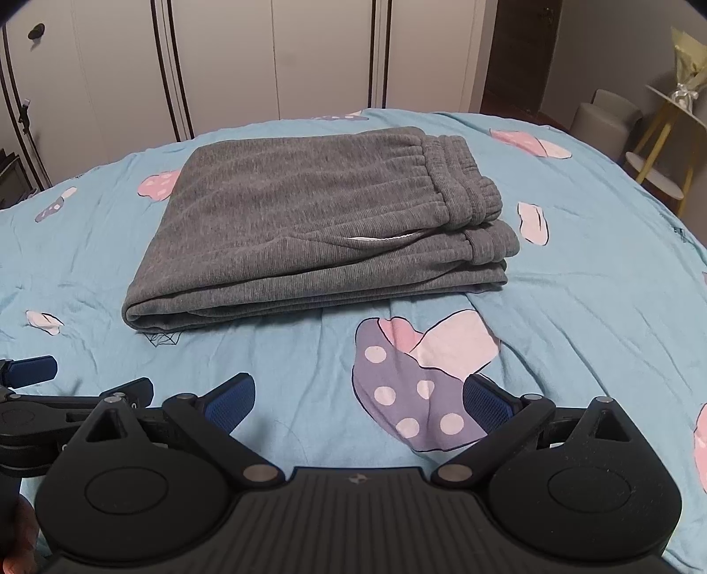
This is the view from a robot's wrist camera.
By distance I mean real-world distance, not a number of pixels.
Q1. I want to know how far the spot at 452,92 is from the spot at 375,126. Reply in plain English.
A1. 992 millimetres or so.

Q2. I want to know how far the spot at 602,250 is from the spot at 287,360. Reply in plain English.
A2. About 387 millimetres, straight-line.

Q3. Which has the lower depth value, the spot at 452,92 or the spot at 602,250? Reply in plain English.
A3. The spot at 602,250.

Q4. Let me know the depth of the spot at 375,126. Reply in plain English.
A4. The depth is 544 millimetres.

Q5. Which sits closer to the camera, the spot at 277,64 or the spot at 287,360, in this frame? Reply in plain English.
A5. Looks like the spot at 287,360.

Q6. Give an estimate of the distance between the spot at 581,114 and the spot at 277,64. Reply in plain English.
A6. roughly 1563 millimetres

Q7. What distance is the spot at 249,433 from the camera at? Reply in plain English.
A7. Around 207 millimetres.

